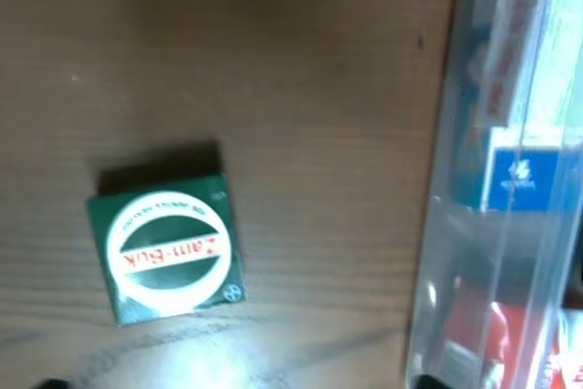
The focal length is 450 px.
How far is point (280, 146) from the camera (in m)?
0.225
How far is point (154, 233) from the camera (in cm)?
19.7
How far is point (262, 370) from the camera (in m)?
0.254
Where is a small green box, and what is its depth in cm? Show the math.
Position in the image: (164, 231)
Edges: (101, 262), (236, 236)
Span in pixels = sqrt((236 - 101)**2 + (262 - 236)**2) = 137 px
Actual span ~ 6.0 cm
Depth = focal length * actual span / span in pixels = 450 * 6.0 / 137 = 19.7 cm
